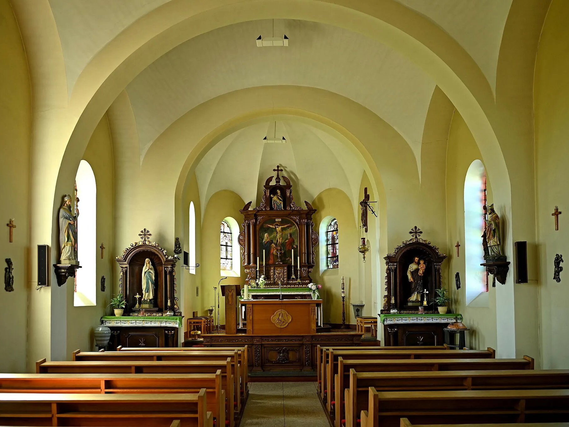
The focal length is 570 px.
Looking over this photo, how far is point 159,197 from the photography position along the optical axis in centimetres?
1320

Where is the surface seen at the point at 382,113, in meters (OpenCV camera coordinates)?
(2.23, -2.29, 13.07)

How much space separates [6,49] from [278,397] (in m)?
6.94

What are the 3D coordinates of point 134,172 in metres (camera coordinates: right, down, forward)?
(-3.46, -0.95, 13.17)

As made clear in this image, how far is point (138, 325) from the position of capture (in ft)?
39.3

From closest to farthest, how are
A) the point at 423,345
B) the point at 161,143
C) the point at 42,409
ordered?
the point at 42,409 → the point at 423,345 → the point at 161,143

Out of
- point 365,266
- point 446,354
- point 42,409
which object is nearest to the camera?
point 42,409

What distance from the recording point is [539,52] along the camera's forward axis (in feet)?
27.2

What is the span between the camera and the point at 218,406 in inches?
229

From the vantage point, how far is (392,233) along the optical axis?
1285 cm

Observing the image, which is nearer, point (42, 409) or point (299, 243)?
point (42, 409)

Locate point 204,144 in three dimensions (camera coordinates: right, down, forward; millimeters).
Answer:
(-1919, -1652, 13673)

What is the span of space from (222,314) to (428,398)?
15.1 meters

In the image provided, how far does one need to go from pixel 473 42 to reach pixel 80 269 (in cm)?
835

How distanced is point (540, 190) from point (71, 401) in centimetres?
674

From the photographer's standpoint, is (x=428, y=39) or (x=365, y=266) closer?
(x=428, y=39)

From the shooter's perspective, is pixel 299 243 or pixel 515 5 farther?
pixel 299 243

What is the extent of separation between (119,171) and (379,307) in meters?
6.87

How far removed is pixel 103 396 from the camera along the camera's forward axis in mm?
4798

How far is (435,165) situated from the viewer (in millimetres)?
12894

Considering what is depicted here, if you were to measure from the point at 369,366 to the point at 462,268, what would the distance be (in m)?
5.59

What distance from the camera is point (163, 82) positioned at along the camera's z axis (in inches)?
473

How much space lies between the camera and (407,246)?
12244mm
